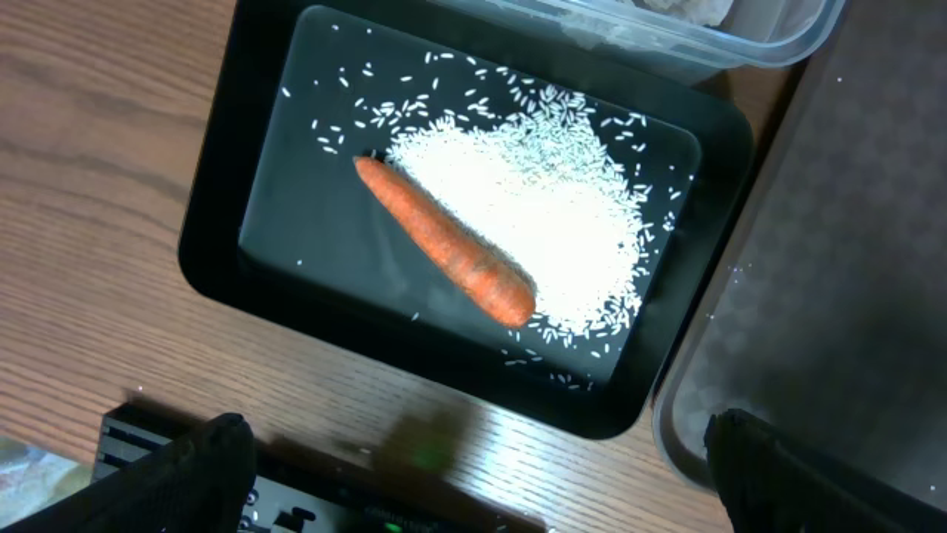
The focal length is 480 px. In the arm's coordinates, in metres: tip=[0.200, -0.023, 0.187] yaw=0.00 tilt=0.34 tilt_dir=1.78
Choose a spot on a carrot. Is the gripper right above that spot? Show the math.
Carrot: pixel (491, 283)
Going straight down, the gripper lands at: (498, 289)
Error right in the image ≈ -0.003 m
Error up in the image ≈ 0.004 m
Image right, in the arm's axes = (cos(yaw), sin(yaw)) = (cos(0.00), sin(0.00)) = (1.000, 0.000)
Image up, in the arm's axes = (-sin(yaw), cos(yaw)) = (0.000, 1.000)
Move = error right · image right + error up · image up = -0.003 · (1.000, 0.000) + 0.004 · (0.000, 1.000) = (-0.003, 0.004) m
Target = tip + move = (0.200, -0.023) + (-0.003, 0.004) = (0.197, -0.019) m
Length of the move = √((-0.003)² + 0.004²) = 0.005 m
Lined up (within 0.02 m)? 0.005 < 0.02, so yes
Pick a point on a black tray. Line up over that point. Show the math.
Black tray: pixel (241, 268)
Going straight down, the gripper lands at: (498, 289)
Error right in the image ≈ -0.163 m
Error up in the image ≈ 0.006 m
Image right, in the arm's axes = (cos(yaw), sin(yaw)) = (cos(0.00), sin(0.00)) = (1.000, 0.000)
Image up, in the arm's axes = (-sin(yaw), cos(yaw)) = (0.000, 1.000)
Move = error right · image right + error up · image up = -0.163 · (1.000, 0.000) + 0.006 · (0.000, 1.000) = (-0.163, 0.006) m
Target = tip + move = (0.200, -0.023) + (-0.163, 0.006) = (0.037, -0.017) m
Length of the move = √((-0.163)² + 0.006²) = 0.163 m
Lined up before moving (within 0.02 m)? 0.163 ≥ 0.02, so no
